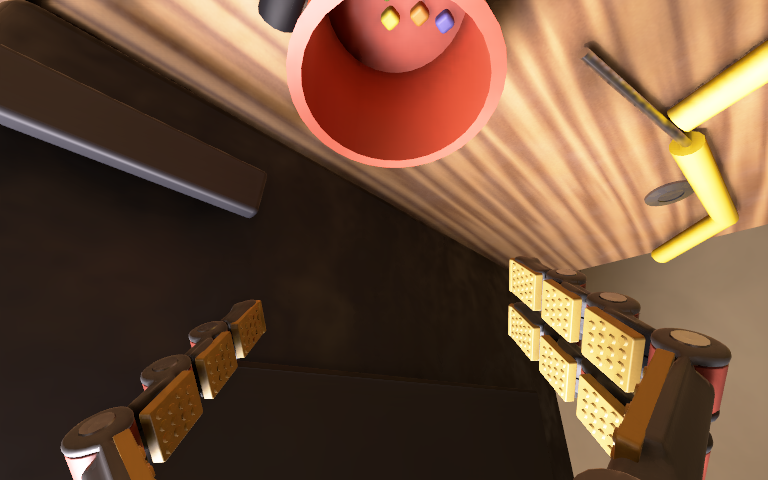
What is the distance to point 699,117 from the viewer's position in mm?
253

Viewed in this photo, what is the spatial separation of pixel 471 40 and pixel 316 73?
0.321 ft

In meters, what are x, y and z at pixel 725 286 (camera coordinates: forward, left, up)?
(1.293, -1.455, -0.198)

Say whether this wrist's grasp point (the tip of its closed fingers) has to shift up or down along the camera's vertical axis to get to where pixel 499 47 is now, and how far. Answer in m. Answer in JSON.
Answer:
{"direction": "up", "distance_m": 0.122}

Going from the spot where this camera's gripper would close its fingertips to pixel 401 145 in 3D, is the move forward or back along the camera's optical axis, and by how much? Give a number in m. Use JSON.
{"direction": "forward", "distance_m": 0.041}

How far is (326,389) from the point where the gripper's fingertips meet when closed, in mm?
103

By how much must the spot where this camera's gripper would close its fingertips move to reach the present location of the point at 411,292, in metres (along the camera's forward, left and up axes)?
(0.205, -0.033, -0.029)

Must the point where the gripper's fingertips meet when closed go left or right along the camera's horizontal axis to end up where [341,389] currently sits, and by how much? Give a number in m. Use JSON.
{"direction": "left", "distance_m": 0.033}

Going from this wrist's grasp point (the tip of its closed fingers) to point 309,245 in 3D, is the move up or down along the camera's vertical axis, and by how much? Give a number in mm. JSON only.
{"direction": "up", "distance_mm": 30}

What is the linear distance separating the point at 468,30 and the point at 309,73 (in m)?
0.108

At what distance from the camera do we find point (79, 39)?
0.217 m

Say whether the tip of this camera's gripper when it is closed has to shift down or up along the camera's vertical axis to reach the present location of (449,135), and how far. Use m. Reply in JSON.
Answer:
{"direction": "up", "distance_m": 0.101}

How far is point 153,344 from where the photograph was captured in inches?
7.41

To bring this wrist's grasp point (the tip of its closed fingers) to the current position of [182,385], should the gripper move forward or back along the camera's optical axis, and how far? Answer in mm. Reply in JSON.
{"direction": "back", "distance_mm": 64}

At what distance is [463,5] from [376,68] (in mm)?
132

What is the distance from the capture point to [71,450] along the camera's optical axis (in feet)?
0.251

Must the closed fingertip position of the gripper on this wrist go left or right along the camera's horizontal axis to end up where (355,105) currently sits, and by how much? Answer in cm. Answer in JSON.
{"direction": "left", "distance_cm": 2.1}

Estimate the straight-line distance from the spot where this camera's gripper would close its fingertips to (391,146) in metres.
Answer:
0.107

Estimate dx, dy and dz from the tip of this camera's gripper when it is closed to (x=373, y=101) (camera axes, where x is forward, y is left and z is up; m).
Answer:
(0.059, 0.009, 0.138)

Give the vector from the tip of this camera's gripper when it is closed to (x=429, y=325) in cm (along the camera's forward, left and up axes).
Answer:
(20.8, -5.5, -7.0)
